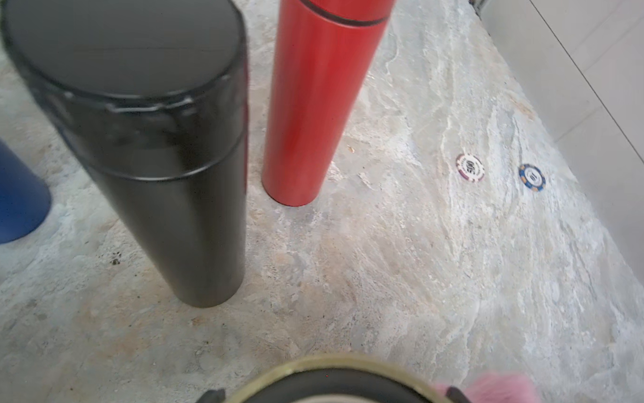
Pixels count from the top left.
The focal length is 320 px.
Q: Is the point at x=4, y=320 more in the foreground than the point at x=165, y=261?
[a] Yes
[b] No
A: [b]
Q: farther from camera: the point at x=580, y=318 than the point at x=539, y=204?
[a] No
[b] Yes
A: [a]
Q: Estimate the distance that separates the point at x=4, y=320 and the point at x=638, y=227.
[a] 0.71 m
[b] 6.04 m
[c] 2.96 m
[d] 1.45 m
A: [a]
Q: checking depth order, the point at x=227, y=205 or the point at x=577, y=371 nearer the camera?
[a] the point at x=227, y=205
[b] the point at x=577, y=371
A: [a]
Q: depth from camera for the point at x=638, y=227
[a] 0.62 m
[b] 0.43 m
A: [b]
